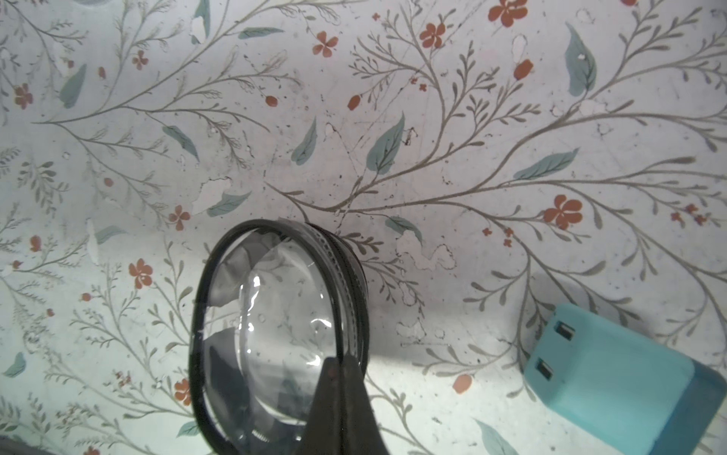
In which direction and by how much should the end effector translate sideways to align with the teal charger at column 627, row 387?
Taken left-right from the claw, the teal charger at column 627, row 387 is located 10.0cm right.
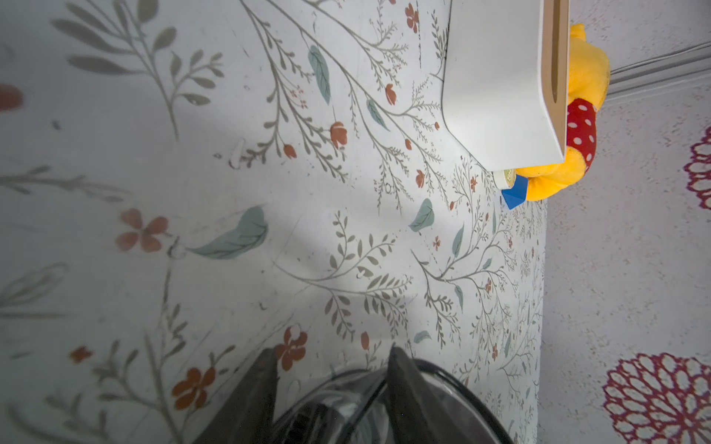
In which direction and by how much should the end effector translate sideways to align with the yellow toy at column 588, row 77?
Taken left-right from the claw, the yellow toy at column 588, row 77 is located 29.9cm right.
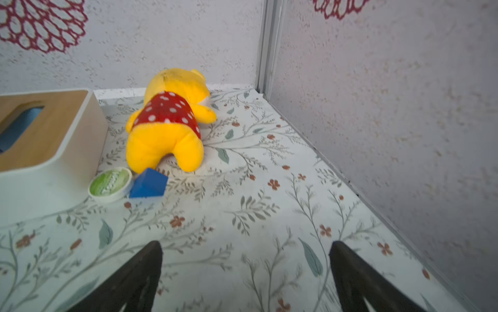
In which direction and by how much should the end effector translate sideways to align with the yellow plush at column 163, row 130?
Taken left-right from the claw, the yellow plush at column 163, row 130 is located 10.6cm left.
